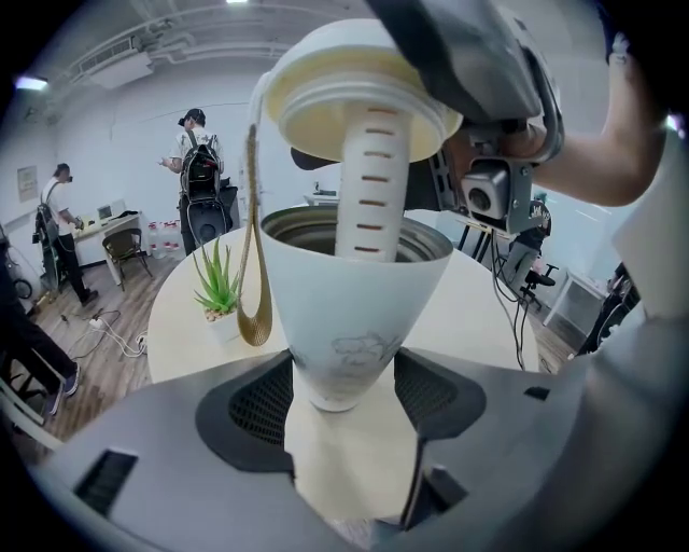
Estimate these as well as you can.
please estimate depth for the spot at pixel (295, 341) 6.4cm
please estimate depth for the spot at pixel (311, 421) 11.8cm
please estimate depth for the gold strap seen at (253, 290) 27.8cm
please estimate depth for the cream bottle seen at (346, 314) 4.4cm
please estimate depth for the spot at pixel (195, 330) 18.4cm
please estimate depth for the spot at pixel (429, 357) 6.7cm
